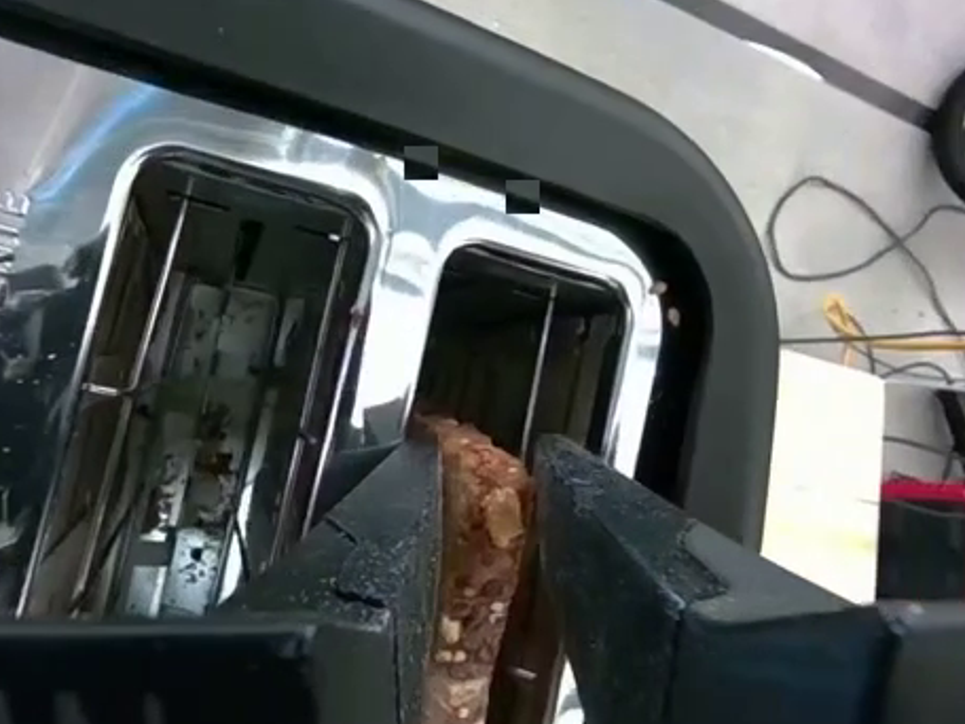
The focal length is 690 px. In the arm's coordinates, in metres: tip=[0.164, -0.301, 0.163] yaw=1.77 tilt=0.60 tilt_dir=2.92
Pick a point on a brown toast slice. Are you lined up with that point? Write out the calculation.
Brown toast slice: pixel (472, 507)
Spot straight below the gripper: (497, 473)
Offset right in the image ~ -0.004 m
Offset up in the image ~ -0.005 m
Image right, in the arm's axes = (cos(yaw), sin(yaw)) = (cos(1.77), sin(1.77)) = (-0.198, 0.980)
Image up, in the arm's axes = (-sin(yaw), cos(yaw)) = (-0.980, -0.198)
Move = offset right * image right + offset up * image up = -0.004 * (-0.198, 0.980) + (-0.005) * (-0.980, -0.198) = (0.006, -0.003) m
Target = tip + move = (0.164, -0.301) + (0.006, -0.003) = (0.170, -0.304) m
Distance to move = sqrt(0.006**2 + (-0.003)**2) = 0.007 m
Lined up (within 0.02 m)? 0.007 < 0.02, so yes
